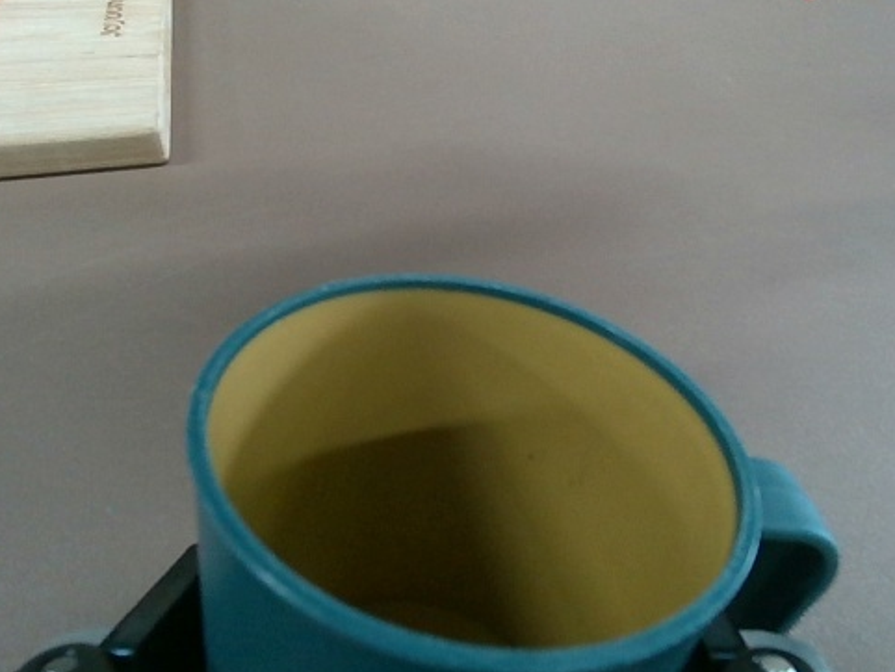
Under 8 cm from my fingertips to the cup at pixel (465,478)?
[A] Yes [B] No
A
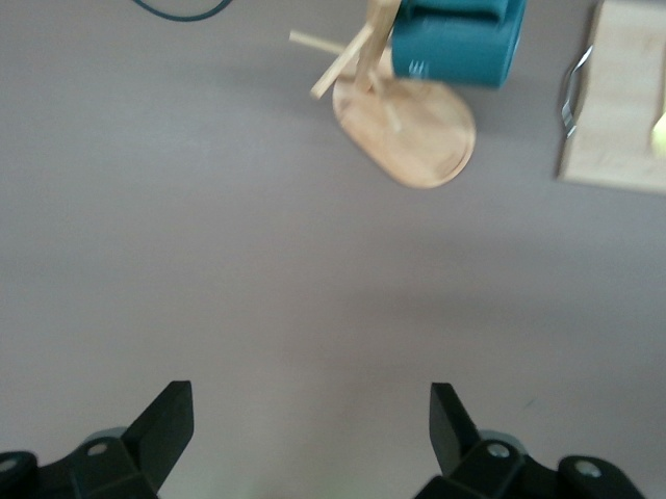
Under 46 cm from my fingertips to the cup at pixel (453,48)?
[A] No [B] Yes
B
